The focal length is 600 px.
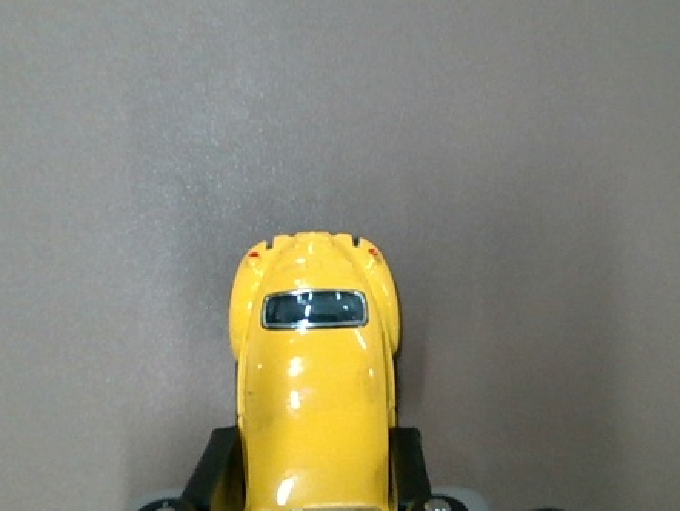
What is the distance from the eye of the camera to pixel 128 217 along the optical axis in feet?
0.586

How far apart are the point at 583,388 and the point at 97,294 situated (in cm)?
14.9

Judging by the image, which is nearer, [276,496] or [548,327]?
[276,496]

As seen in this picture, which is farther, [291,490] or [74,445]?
[74,445]

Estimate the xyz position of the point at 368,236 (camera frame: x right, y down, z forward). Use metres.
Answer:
(0.009, -0.006, 0.180)

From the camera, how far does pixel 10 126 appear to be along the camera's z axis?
178 millimetres

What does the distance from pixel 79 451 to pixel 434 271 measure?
0.385ft

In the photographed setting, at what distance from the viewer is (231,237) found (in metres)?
0.179

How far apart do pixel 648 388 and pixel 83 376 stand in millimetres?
170

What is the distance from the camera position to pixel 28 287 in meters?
0.177

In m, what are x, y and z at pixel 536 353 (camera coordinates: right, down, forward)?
(0.060, 0.030, 0.180)

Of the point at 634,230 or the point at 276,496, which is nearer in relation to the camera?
the point at 276,496

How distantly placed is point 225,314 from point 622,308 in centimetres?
12.1

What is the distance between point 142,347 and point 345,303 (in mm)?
68

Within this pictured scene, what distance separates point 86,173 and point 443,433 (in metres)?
0.132

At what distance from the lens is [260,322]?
5.84 inches

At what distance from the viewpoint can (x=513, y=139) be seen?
18.1cm

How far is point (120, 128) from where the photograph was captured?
0.587ft

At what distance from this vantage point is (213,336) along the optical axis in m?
0.178

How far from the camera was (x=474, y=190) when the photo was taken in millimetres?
181

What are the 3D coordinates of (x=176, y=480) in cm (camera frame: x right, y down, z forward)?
(-4.8, 6.6, 17.7)
